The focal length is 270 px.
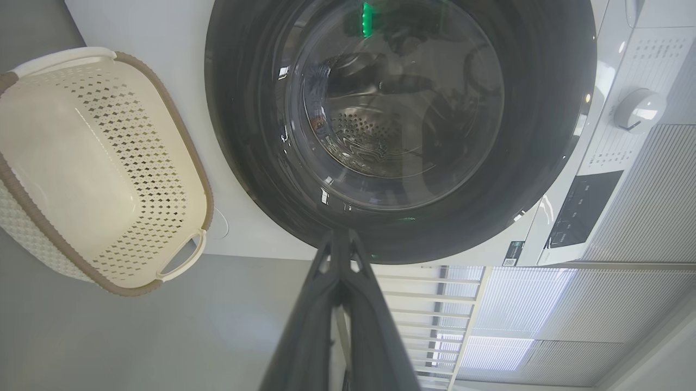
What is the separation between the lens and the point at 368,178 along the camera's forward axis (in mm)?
433
